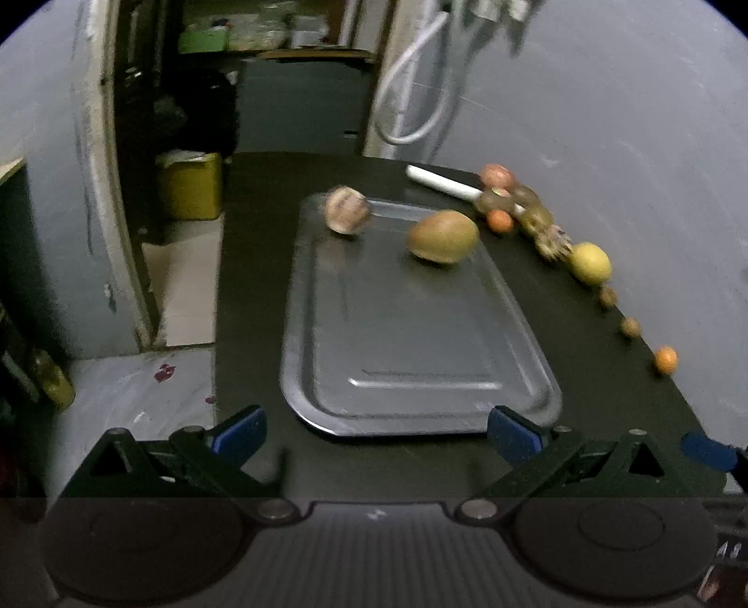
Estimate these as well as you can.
further back: the metal tray or the yellow lemon - The yellow lemon
width (the green-brown mango) - 6.5 cm
the small orange fruit depth value - 29.9 cm
nearer item, the white bar vs the black table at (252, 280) - The black table
